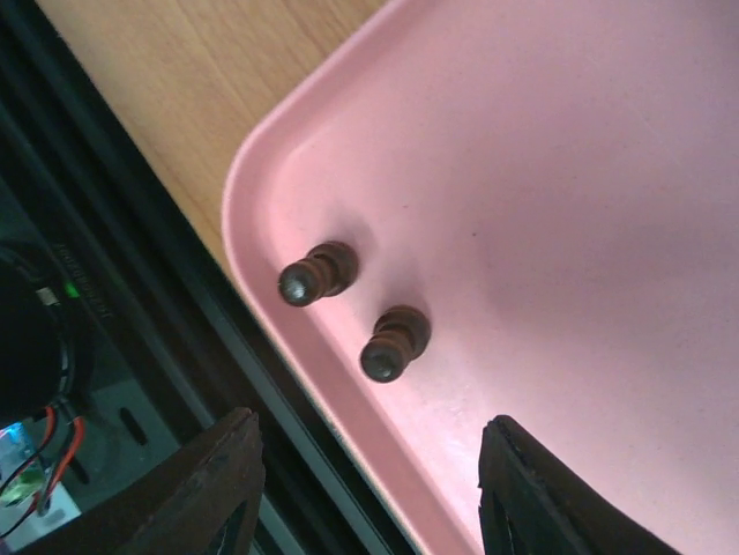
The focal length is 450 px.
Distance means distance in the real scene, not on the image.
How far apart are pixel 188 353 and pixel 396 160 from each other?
0.346 feet

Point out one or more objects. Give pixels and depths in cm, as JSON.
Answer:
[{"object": "pink tray", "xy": [555, 174], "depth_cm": 11.0}, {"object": "black frame rail", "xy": [165, 365], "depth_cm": 16.5}]

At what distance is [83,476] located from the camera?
7.08 inches

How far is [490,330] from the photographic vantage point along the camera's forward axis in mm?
123

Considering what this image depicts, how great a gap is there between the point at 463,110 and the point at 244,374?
0.112 metres

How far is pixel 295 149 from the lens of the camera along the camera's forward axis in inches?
4.98

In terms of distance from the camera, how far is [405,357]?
0.109m

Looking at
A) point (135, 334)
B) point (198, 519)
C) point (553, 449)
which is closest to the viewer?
point (198, 519)

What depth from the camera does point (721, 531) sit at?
0.115 meters

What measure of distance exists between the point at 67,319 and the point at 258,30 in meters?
0.121

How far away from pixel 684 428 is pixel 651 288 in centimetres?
3.7

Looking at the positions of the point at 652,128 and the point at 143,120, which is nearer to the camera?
the point at 652,128

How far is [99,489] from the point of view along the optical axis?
0.178 meters

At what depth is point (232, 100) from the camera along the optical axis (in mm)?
134

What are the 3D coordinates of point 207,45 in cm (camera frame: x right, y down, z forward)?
(-4.8, -6.8, 13.2)

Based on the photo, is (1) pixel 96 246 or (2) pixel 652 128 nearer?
(2) pixel 652 128

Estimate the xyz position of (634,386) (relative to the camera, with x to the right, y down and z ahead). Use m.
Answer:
(0.068, 0.028, 0.115)

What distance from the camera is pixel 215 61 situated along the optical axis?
0.133 meters
